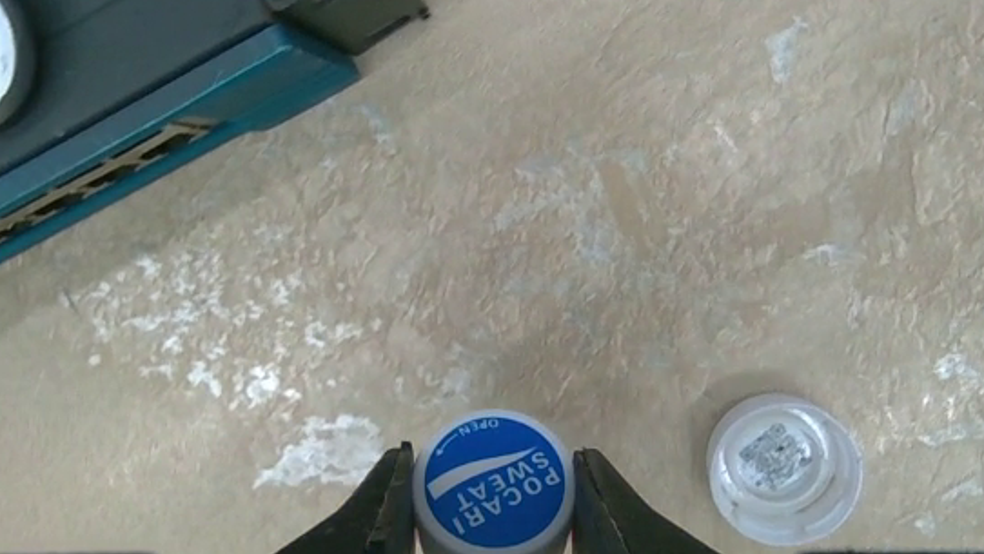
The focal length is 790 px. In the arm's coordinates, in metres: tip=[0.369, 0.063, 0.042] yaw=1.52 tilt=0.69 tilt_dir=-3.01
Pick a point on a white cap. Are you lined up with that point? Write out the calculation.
White cap: at (492, 487)
Spot straight below the gripper: (497, 480)
Gap right in the picture ≈ 0.003 m
Gap up in the picture ≈ 0.006 m
Picture right, in the arm's axes = (cos(yaw), sin(yaw)) = (cos(1.52), sin(1.52)) = (0.051, 0.999)
Picture up, in the arm's axes = (-sin(yaw), cos(yaw)) = (-0.999, 0.051)
Move = gap right × picture right + gap up × picture up = 0.003 × (0.051, 0.999) + 0.006 × (-0.999, 0.051) = (-0.006, 0.003) m
Goal = tip + move = (0.369, 0.063) + (-0.006, 0.003) = (0.363, 0.066) m
Distance to move = √((-0.006)² + 0.003²) = 0.007 m
Lined up (within 0.02 m)? 0.007 < 0.02, so yes
